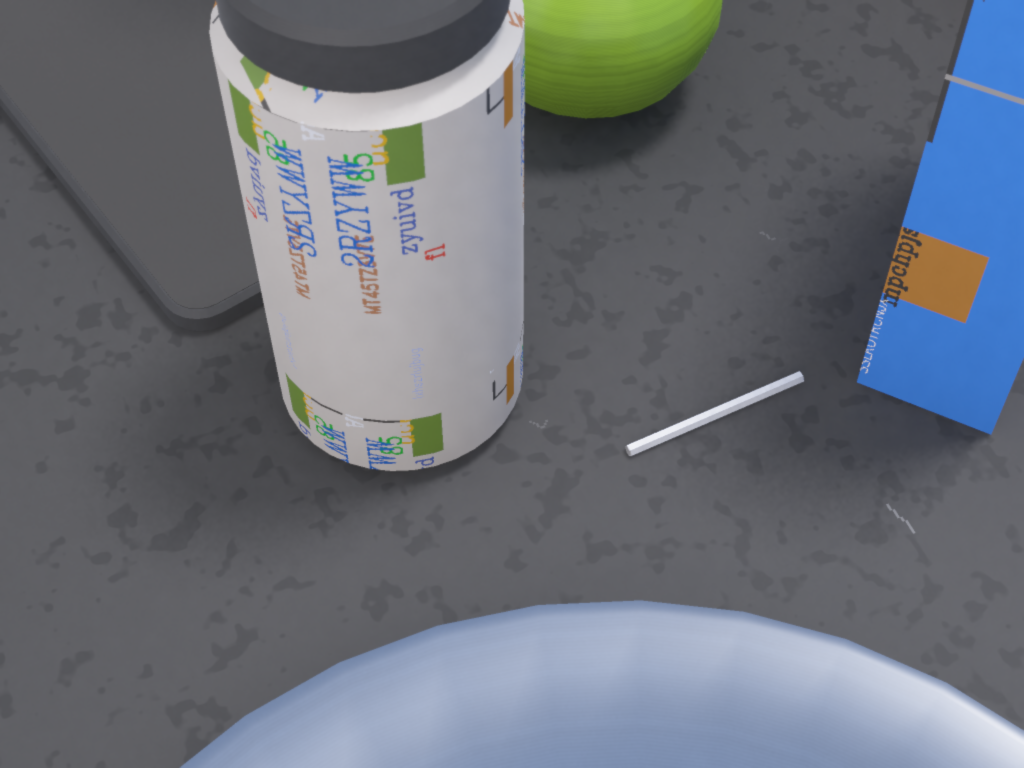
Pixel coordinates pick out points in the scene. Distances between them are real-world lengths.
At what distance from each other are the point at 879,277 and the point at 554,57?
0.103m

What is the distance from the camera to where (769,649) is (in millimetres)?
343

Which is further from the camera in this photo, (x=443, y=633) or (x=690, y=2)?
(x=690, y=2)

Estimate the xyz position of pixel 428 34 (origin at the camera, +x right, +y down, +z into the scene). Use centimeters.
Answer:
(-1.4, -6.1, 28.1)

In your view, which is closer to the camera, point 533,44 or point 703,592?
point 703,592

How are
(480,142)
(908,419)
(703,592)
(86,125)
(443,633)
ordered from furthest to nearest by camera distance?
(86,125), (908,419), (703,592), (443,633), (480,142)

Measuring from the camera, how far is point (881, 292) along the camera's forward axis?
42.3 cm

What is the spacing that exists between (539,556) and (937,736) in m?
0.098

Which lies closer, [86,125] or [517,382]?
[517,382]

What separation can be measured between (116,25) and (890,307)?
0.240 m

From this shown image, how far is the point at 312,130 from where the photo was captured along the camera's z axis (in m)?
0.294

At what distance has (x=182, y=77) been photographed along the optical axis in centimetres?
45.9

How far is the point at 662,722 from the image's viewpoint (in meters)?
0.339

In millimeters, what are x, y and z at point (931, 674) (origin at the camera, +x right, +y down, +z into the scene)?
(93, 64, 360)

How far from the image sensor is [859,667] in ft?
1.115

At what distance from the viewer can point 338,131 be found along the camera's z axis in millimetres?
293

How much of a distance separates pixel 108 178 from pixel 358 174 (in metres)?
0.158

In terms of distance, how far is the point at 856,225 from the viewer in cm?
43.7

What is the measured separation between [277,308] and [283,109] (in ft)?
0.222

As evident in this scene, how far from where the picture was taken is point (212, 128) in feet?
1.468

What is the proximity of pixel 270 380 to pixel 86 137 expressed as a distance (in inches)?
3.76

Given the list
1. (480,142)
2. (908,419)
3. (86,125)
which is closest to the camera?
(480,142)

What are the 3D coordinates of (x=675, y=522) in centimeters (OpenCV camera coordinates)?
(3.9, 3.3, 38.3)
